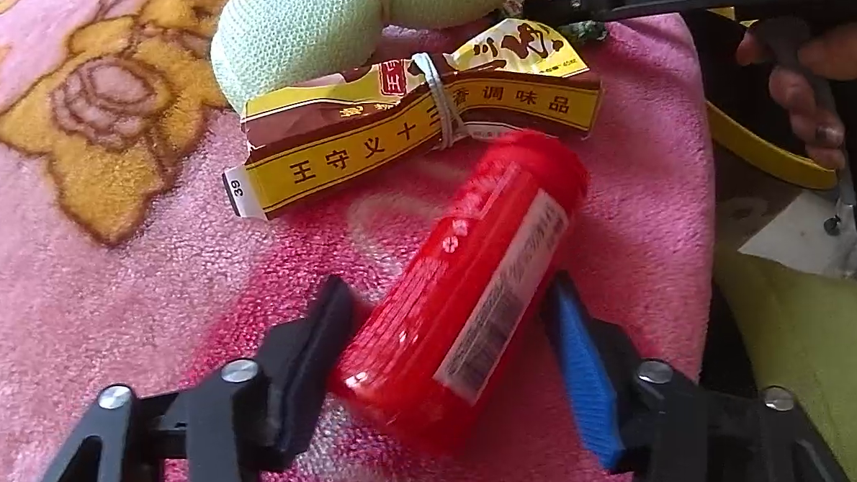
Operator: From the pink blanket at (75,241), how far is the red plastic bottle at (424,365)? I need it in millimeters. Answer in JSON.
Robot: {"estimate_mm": 135}
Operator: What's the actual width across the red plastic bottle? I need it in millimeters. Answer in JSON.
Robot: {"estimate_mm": 31}
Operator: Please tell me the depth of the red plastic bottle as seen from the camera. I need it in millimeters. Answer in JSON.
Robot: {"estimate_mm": 84}
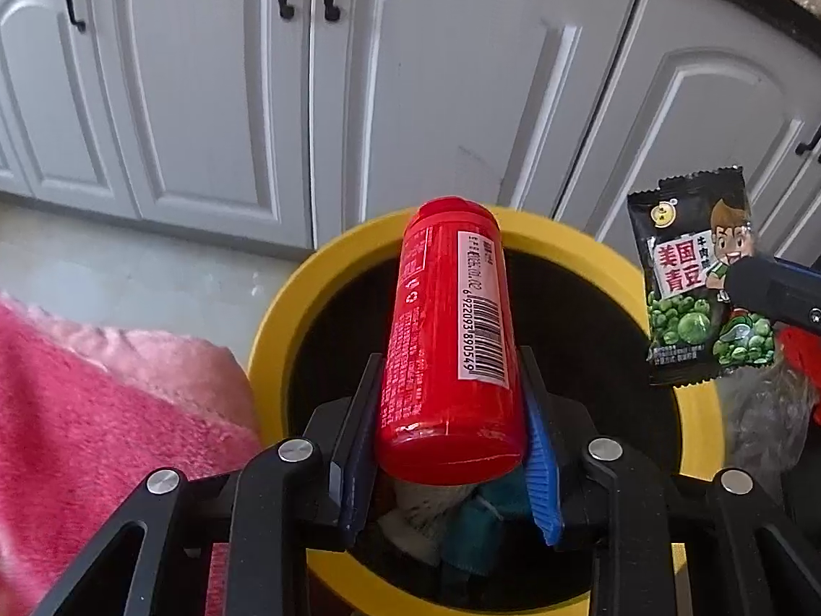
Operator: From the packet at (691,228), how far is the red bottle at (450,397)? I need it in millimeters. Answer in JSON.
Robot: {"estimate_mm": 115}
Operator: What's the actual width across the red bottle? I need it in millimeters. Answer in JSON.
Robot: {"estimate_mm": 31}
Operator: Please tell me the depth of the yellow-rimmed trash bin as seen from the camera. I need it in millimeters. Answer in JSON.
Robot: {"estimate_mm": 318}
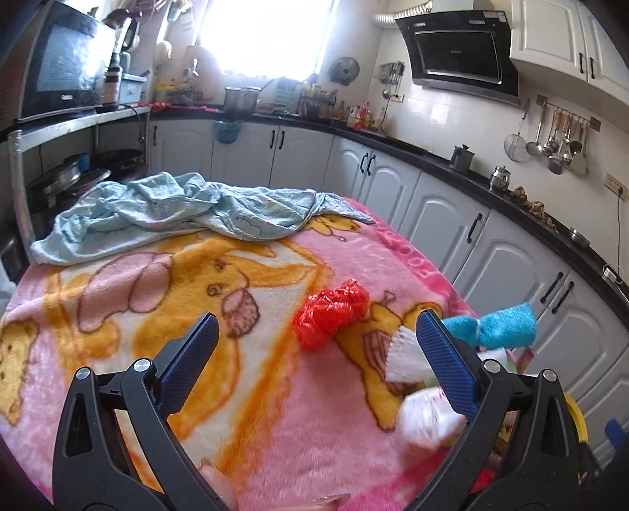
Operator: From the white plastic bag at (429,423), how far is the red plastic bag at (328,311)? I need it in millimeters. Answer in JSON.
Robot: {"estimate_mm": 148}
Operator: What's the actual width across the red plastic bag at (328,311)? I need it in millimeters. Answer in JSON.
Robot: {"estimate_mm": 47}
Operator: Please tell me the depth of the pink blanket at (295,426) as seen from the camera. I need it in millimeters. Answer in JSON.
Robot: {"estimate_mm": 177}
